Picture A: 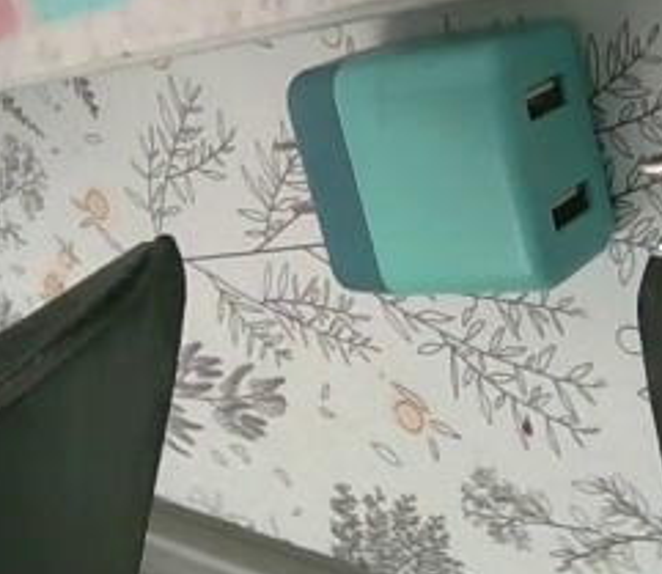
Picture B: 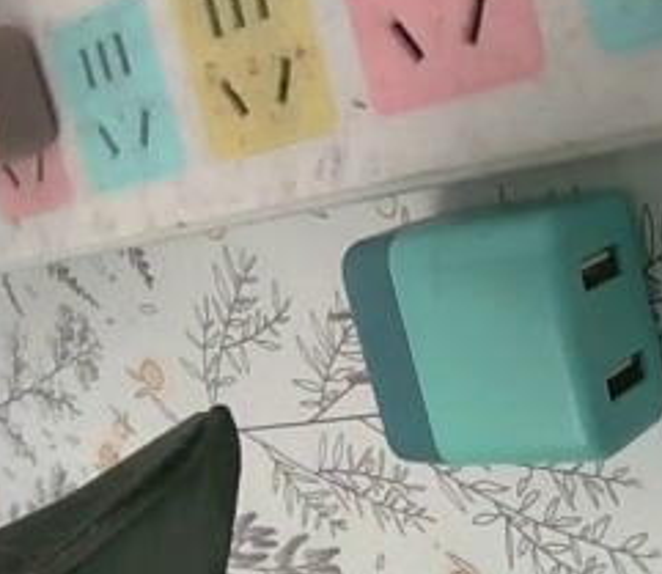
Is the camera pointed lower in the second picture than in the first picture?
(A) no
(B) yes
(A)
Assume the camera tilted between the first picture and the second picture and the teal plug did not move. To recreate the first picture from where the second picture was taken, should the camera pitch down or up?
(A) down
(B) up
(A)
